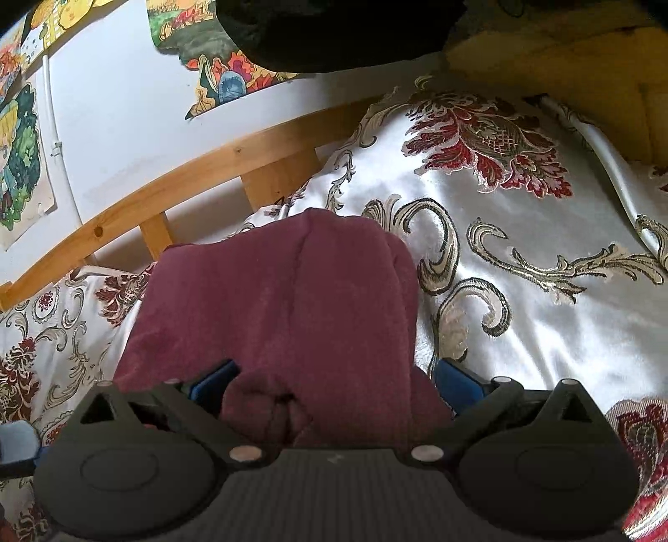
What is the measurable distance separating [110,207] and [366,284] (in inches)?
19.24

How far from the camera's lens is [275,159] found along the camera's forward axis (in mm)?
423

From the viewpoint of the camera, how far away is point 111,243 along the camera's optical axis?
433mm

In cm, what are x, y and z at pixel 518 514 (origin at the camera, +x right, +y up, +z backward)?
(3.1, -3.9, -3.6)

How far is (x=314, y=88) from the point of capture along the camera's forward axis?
45.2 cm

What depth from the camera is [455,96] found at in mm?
255

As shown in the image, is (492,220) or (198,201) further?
(198,201)

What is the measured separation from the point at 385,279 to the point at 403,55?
0.228m

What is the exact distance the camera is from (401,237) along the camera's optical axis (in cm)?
20.0

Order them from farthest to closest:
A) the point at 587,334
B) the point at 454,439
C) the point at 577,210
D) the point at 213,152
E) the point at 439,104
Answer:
the point at 213,152 → the point at 439,104 → the point at 577,210 → the point at 587,334 → the point at 454,439

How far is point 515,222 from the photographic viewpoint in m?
0.166

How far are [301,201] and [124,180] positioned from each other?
1.268 feet

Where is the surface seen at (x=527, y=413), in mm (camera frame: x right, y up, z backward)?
(58, -38, -76)

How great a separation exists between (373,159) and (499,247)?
169 millimetres

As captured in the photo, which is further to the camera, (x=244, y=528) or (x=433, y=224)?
(x=433, y=224)

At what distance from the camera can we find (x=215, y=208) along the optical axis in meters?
0.459

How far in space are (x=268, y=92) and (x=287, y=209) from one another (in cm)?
26.6

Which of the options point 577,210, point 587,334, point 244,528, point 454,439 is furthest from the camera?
point 577,210

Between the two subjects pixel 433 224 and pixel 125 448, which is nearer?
pixel 125 448

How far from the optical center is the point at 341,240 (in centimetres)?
16.3

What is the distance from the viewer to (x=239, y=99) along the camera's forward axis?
0.438m

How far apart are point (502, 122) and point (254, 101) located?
1.326ft

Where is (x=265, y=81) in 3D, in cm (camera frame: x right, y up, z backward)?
(-12.6, 35.9, -43.5)
